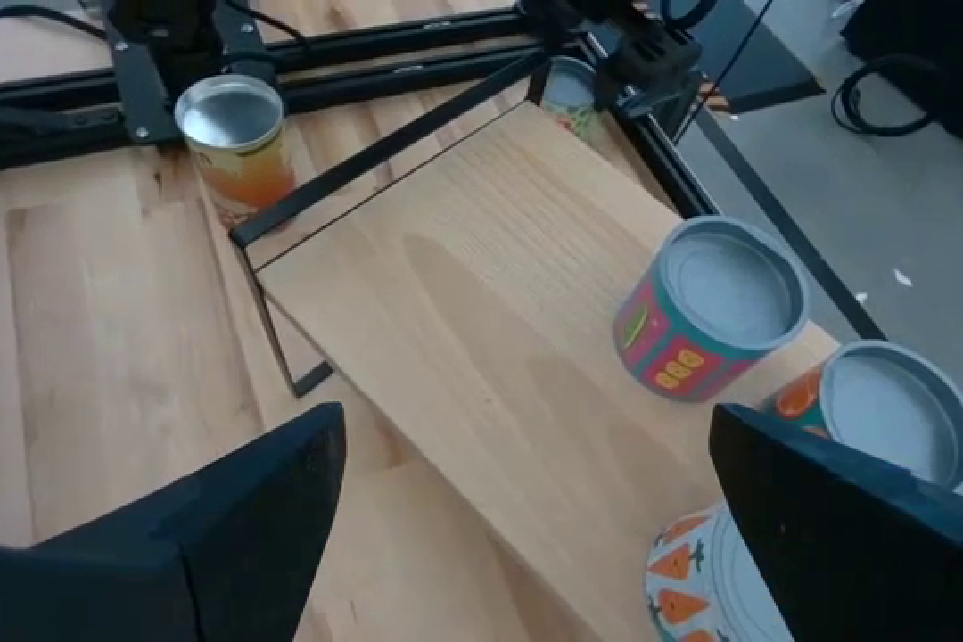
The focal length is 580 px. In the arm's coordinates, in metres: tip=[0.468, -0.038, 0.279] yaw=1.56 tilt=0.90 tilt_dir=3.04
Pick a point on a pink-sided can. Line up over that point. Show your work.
Pink-sided can: pixel (712, 307)
Spot straight below the gripper: (449, 591)
Error right in the image ≈ 0.092 m
Error up in the image ≈ 0.086 m
Image right, in the arm's axes = (cos(yaw), sin(yaw)) = (cos(1.56), sin(1.56)) = (0.011, 1.000)
Image up, in the arm's axes = (-sin(yaw), cos(yaw)) = (-1.000, 0.011)
Move = error right × image right + error up × image up = 0.092 × (0.011, 1.000) + 0.086 × (-1.000, 0.011) = (-0.085, 0.093) m
Target = tip + move = (0.468, -0.038) + (-0.085, 0.093) = (0.383, 0.055) m
Length of the move = √((-0.085)² + 0.093²) = 0.126 m
Lined up to begin with (within 0.02 m)? 0.126 ≥ 0.02, so no
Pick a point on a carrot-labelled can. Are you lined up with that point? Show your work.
Carrot-labelled can: pixel (699, 553)
Spot straight below the gripper: (449, 591)
Error right in the image ≈ 0.074 m
Error up in the image ≈ -0.006 m, ignoring height (the point only appears above the landing spot because of the viewpoint)
Image right, in the arm's axes = (cos(yaw), sin(yaw)) = (cos(1.56), sin(1.56)) = (0.011, 1.000)
Image up, in the arm's axes = (-sin(yaw), cos(yaw)) = (-1.000, 0.011)
Move = error right × image right + error up × image up = 0.074 × (0.011, 1.000) + (-0.006) × (-1.000, 0.011) = (0.007, 0.074) m
Target = tip + move = (0.468, -0.038) + (0.007, 0.074) = (0.475, 0.036) m
Length of the move = √(0.007² + 0.074²) = 0.074 m
Lined up (within 0.02 m)? 0.074 ≥ 0.02, so no
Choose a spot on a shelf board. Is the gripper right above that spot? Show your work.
Shelf board: pixel (450, 339)
Spot straight below the gripper: (449, 591)
Error right in the image ≈ -0.011 m
Error up in the image ≈ 0.092 m
Image right, in the arm's axes = (cos(yaw), sin(yaw)) = (cos(1.56), sin(1.56)) = (0.011, 1.000)
Image up, in the arm's axes = (-sin(yaw), cos(yaw)) = (-1.000, 0.011)
Move = error right × image right + error up × image up = -0.011 × (0.011, 1.000) + 0.092 × (-1.000, 0.011) = (-0.092, -0.010) m
Target = tip + move = (0.468, -0.038) + (-0.092, -0.010) = (0.376, -0.048) m
Length of the move = √((-0.092)² + (-0.010)²) = 0.093 m
Lined up (within 0.02 m)? 0.093 ≥ 0.02, so no
